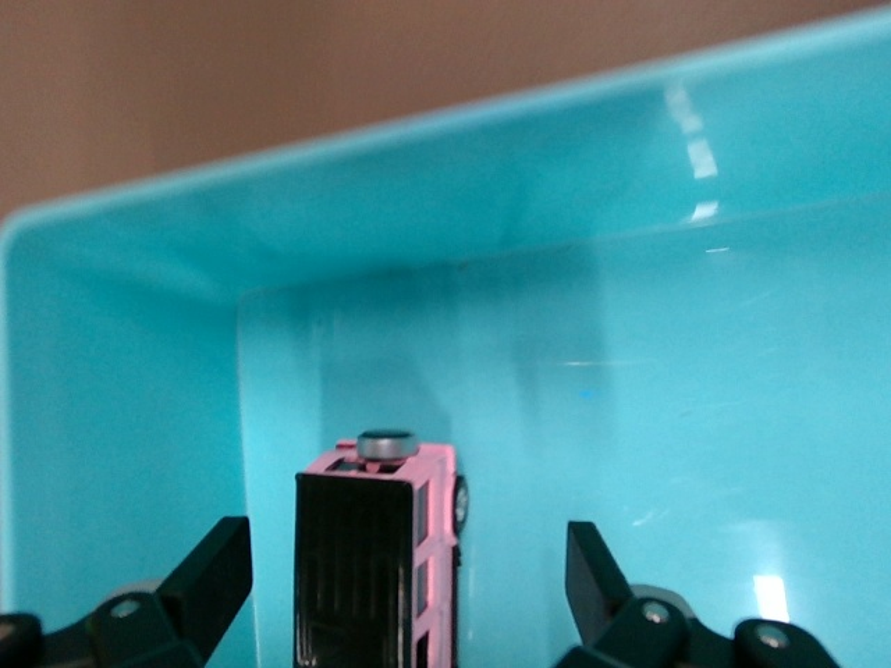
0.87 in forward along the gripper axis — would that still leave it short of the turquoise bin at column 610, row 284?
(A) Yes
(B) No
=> A
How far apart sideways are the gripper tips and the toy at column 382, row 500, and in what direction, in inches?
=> left 0.4 in
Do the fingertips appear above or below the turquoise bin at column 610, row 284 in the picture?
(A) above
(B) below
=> B
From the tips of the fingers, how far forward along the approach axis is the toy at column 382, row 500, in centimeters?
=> 0.6 cm
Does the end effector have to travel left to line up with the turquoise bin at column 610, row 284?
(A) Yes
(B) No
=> B
